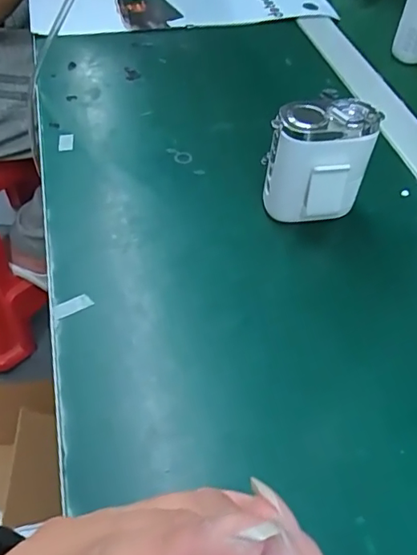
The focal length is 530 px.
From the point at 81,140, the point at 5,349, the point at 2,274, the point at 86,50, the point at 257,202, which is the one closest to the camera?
the point at 257,202

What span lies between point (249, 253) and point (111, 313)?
0.357 ft

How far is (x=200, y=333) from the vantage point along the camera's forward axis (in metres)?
0.326

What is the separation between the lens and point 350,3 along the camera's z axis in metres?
0.667

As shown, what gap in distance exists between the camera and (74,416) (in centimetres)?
28.8

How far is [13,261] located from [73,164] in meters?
0.654

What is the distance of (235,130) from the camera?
446mm

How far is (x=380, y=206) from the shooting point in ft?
1.312

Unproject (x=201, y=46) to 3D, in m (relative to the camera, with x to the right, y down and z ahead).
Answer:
(-0.008, -0.255, 0.565)

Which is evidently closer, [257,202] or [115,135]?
[257,202]

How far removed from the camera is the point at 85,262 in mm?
352

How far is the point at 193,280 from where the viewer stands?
0.353m

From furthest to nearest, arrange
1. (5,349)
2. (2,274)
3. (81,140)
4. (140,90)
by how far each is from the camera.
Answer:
(5,349) > (2,274) > (140,90) > (81,140)

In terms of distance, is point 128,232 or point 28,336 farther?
point 28,336

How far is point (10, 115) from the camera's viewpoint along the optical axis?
2.343ft

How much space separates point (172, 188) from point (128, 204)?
39 millimetres

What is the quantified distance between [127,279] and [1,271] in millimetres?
759

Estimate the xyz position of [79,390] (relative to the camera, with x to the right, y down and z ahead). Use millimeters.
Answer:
(-71, 62, 294)

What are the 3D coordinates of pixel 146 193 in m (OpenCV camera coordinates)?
(-0.048, -0.064, 0.400)

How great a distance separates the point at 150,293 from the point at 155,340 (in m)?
0.035

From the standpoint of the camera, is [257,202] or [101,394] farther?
[257,202]

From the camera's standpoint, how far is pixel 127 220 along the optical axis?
14.94 inches

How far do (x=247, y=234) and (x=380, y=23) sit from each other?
0.450 meters
